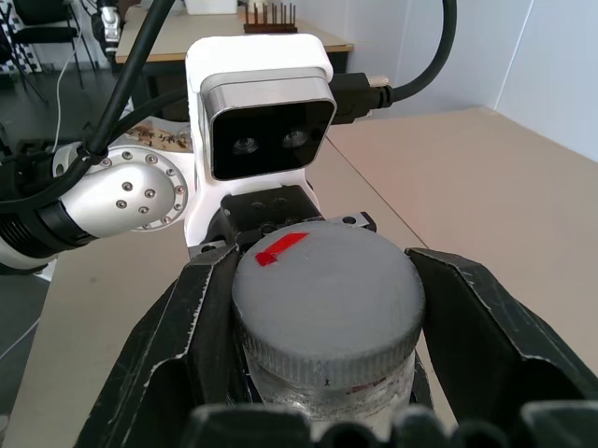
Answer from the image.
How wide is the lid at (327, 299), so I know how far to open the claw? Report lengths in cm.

4.2cm.

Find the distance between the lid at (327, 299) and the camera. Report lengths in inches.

3.2in.

